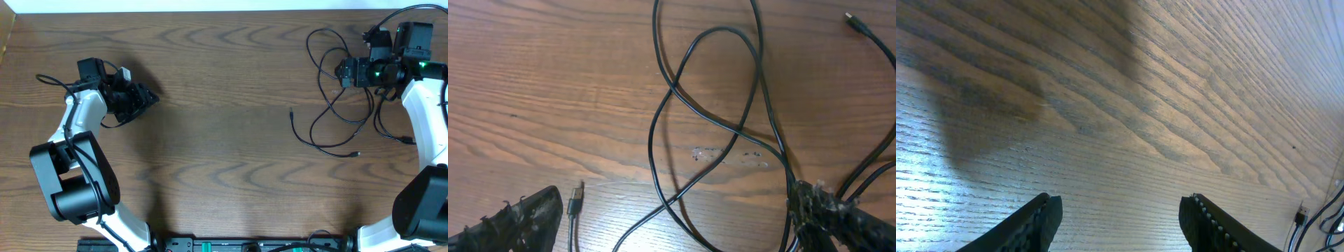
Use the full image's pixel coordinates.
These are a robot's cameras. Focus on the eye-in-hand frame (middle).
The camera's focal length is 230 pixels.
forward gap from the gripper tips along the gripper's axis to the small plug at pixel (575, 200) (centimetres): 13.6
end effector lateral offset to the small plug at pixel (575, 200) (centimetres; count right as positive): -11.4
